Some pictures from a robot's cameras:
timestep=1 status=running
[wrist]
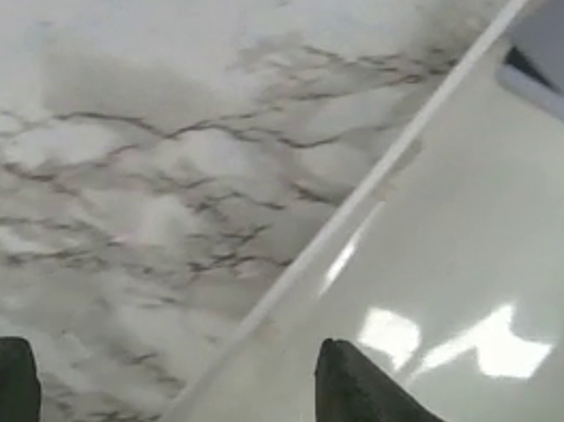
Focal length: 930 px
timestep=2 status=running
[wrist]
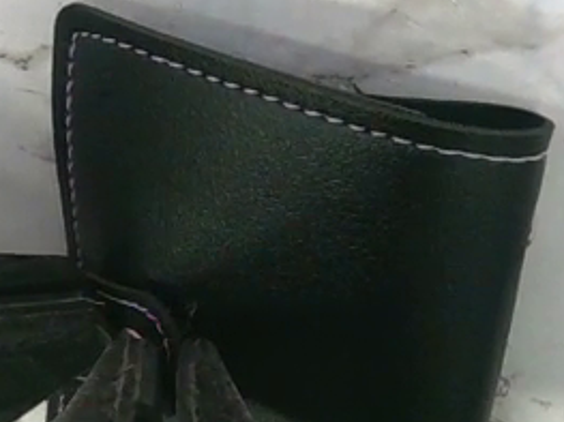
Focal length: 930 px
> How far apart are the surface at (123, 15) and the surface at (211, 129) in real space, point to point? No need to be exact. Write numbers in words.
Three centimetres.
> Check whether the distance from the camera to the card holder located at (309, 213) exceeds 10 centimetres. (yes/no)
Yes.
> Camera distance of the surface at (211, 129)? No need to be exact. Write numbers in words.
Thirteen centimetres.
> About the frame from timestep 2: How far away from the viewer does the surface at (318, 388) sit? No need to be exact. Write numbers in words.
Fifteen centimetres.
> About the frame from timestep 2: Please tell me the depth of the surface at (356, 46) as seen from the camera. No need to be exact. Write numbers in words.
Thirteen centimetres.
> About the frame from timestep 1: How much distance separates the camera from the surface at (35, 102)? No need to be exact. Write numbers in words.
Twenty-eight centimetres.
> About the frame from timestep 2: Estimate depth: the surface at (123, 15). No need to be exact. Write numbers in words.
Fifteen centimetres.
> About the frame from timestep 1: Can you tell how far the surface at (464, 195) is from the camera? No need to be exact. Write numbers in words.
Twenty-eight centimetres.
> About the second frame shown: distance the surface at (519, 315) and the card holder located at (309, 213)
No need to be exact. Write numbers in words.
Four centimetres.
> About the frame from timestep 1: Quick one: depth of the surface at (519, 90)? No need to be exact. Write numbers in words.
Twenty-nine centimetres.
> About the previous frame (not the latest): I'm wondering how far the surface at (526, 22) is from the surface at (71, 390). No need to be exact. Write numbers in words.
Eighteen centimetres.
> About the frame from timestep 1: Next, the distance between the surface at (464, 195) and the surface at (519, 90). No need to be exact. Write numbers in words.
Four centimetres.
